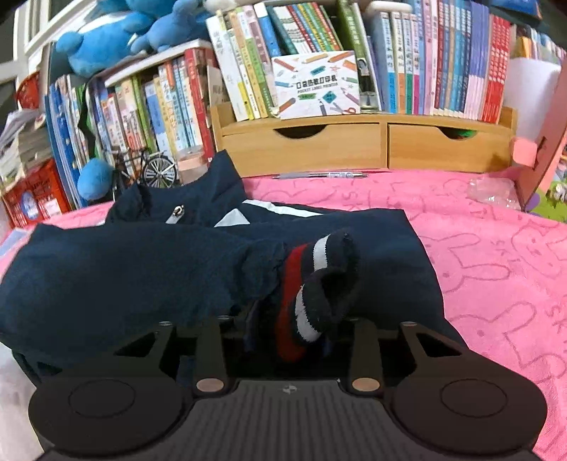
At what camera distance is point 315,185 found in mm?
333

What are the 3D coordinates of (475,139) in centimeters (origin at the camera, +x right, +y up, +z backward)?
(28.6, 16.1, -30.7)

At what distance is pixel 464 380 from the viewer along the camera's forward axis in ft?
0.161

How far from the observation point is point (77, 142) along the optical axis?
0.357 m

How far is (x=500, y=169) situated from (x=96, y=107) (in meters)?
0.719

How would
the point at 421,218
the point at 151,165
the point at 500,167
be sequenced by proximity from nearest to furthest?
1. the point at 421,218
2. the point at 500,167
3. the point at 151,165

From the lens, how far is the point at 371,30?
11.43 inches

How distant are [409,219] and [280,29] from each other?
0.349 meters

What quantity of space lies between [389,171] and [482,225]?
6.61 inches

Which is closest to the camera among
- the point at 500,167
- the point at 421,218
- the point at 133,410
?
the point at 133,410

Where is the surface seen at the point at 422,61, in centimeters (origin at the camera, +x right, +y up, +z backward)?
(19.8, 27.0, -28.5)

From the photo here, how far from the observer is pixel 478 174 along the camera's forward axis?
1.071ft

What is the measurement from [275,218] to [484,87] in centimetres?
42.0

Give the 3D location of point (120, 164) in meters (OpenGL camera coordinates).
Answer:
(-0.318, 0.150, -0.407)

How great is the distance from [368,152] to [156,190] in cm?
30.6

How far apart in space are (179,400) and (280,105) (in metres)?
0.362

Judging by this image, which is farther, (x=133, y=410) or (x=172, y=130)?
(x=172, y=130)

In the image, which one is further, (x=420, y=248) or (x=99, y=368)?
(x=420, y=248)

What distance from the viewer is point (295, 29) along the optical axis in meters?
0.319

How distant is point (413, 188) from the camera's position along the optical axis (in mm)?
297

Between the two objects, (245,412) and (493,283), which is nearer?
(245,412)

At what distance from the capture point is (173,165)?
0.419 meters

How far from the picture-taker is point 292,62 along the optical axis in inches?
11.63
